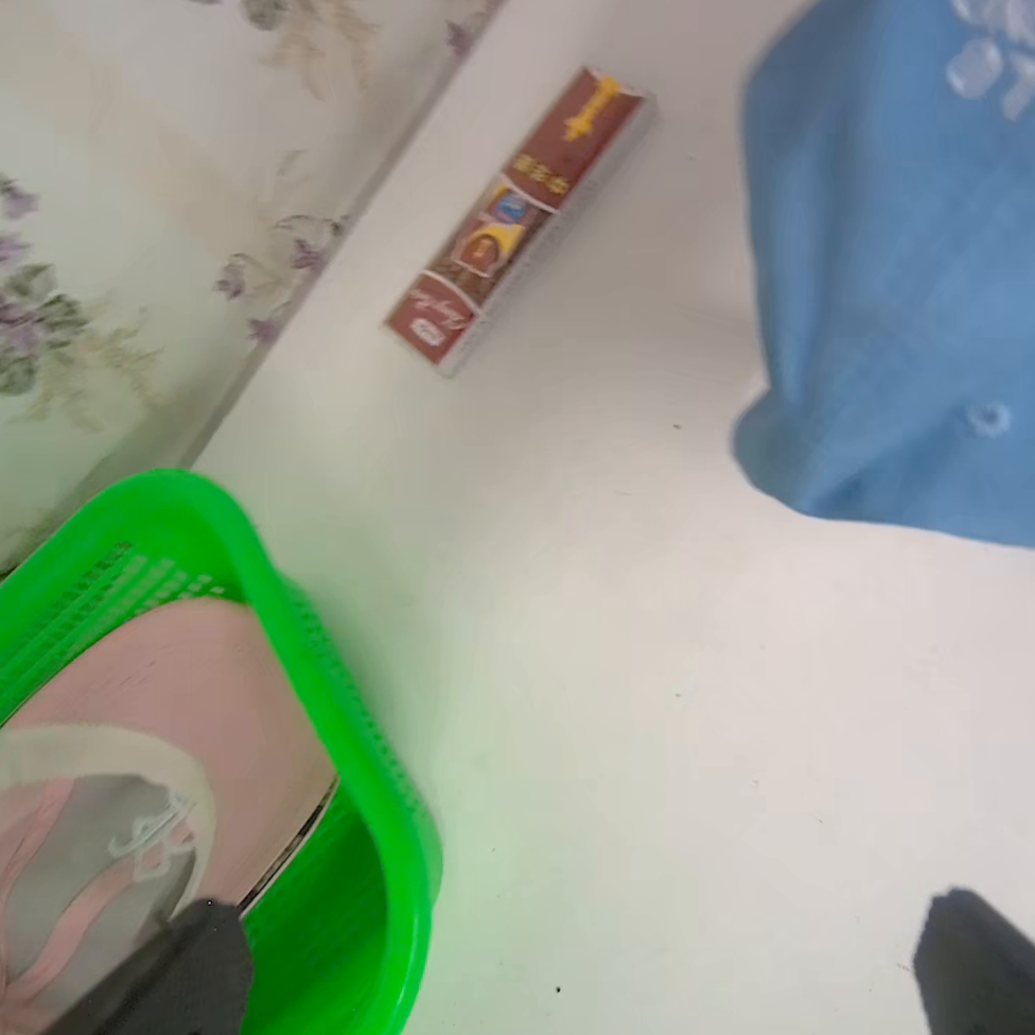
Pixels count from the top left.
Q: Once the photo is flipped left to right, which side of the frame holds the green basket at x=155, y=543, left or right?
A: right
Q: If the robot grabbed at the view's centre and missed the green basket at x=155, y=543, which way should the next attempt move, right or left?
A: left
